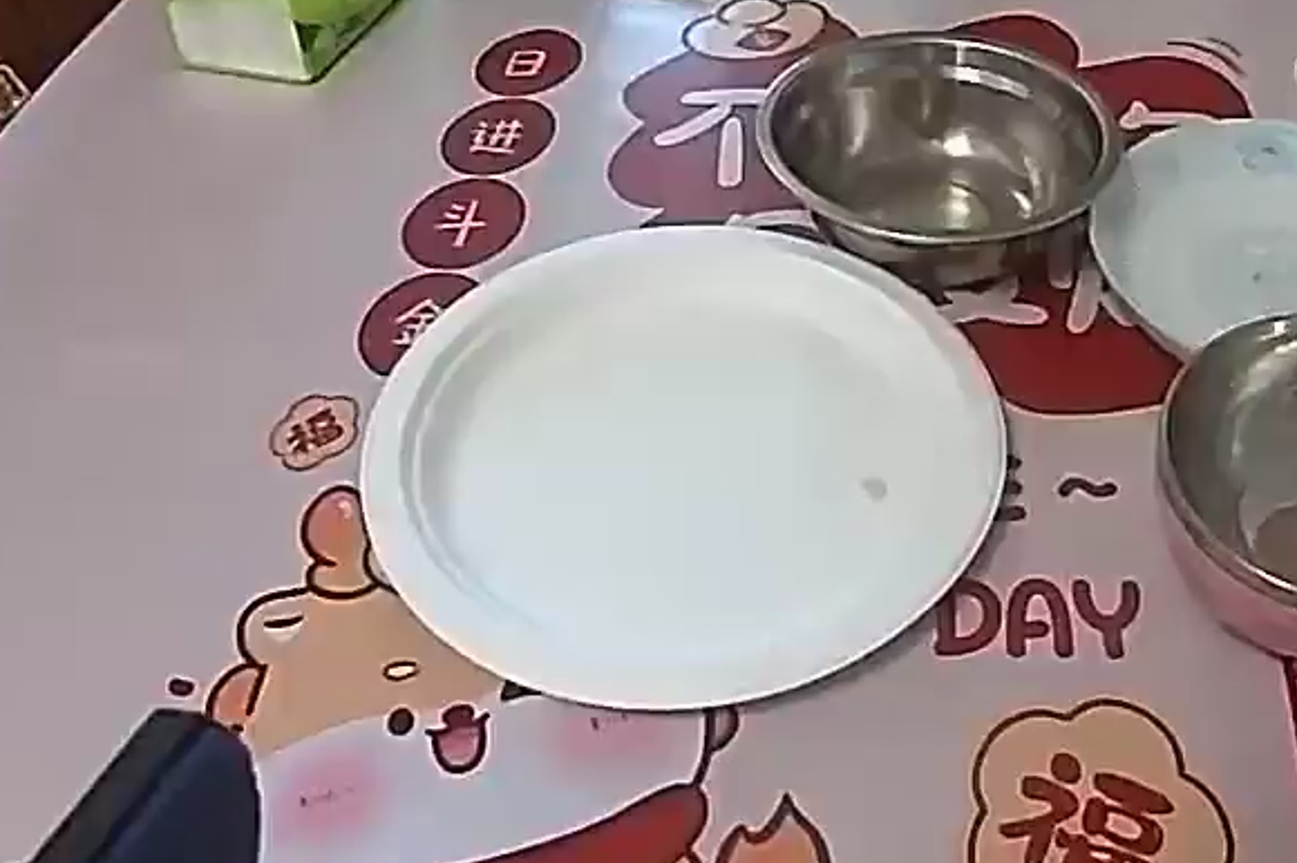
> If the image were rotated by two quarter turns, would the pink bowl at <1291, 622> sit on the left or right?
Left.
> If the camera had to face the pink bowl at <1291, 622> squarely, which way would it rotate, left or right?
Right.
